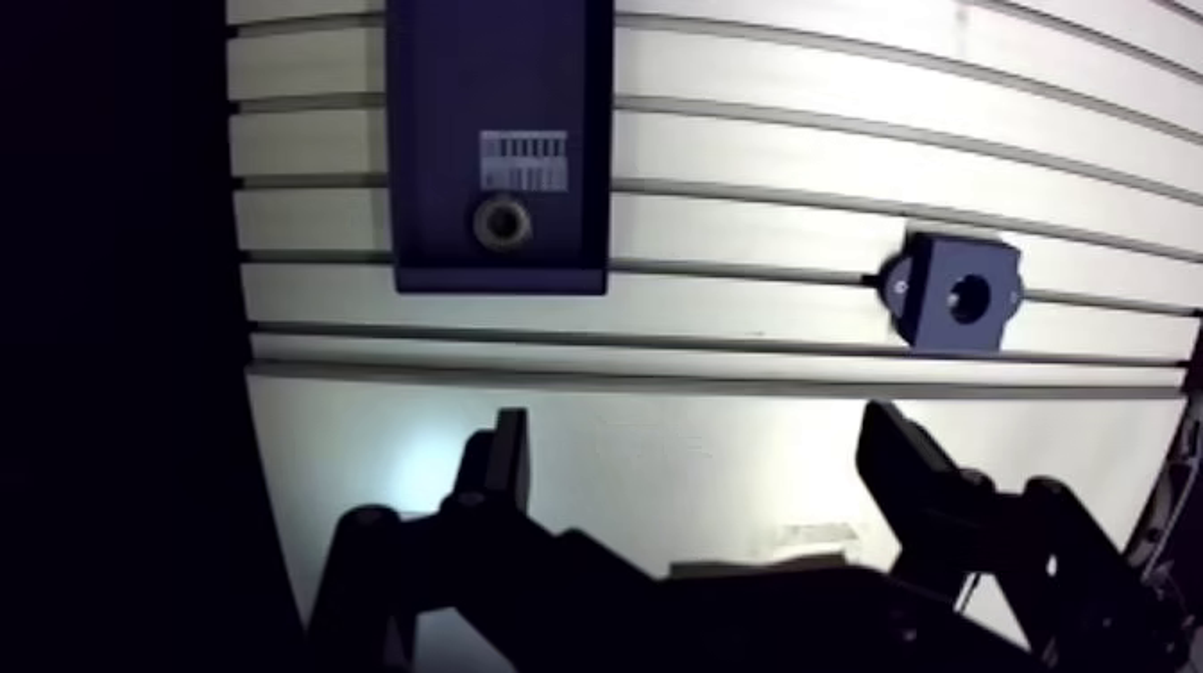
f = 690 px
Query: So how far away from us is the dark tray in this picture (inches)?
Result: 15 in
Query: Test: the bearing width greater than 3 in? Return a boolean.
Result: false
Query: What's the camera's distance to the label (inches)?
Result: 15 in
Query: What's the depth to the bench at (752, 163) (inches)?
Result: 16 in
